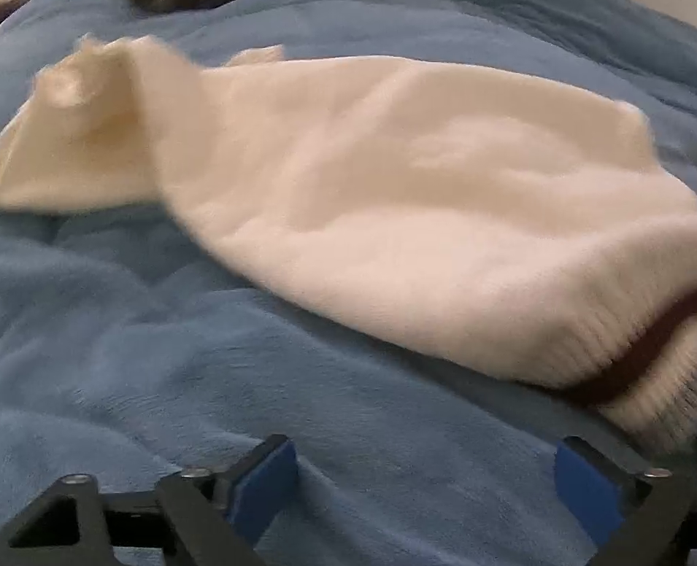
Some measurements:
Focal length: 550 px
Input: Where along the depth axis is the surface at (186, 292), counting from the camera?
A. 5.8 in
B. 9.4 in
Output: B
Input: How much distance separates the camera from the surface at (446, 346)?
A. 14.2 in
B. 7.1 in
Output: B
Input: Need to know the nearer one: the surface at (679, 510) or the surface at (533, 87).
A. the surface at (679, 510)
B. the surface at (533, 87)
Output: A
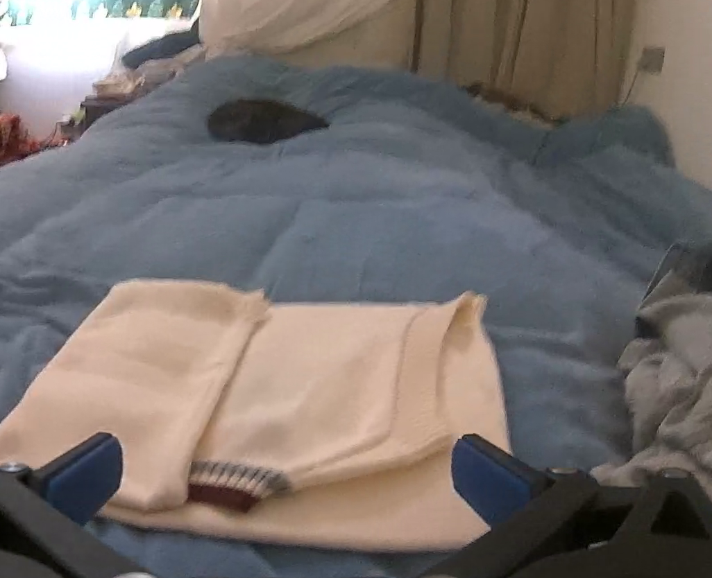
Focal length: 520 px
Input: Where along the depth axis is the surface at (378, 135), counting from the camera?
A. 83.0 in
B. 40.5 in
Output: B
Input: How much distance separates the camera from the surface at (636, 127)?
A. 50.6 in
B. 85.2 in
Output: A
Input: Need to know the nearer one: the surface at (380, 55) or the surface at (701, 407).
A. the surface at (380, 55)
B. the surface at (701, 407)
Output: B
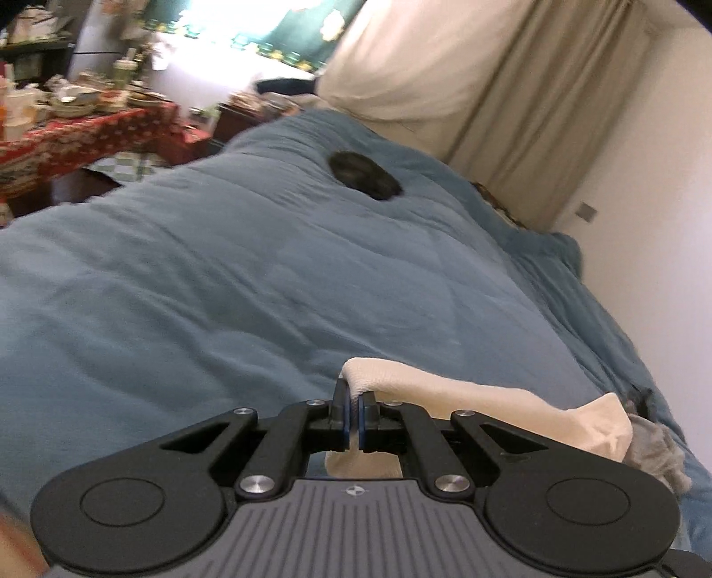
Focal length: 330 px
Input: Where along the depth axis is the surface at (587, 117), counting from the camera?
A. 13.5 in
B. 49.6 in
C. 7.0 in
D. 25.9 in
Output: B
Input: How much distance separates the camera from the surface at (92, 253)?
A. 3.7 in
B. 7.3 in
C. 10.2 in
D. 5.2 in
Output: C
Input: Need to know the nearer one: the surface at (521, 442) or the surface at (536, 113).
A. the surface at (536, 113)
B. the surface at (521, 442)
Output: B
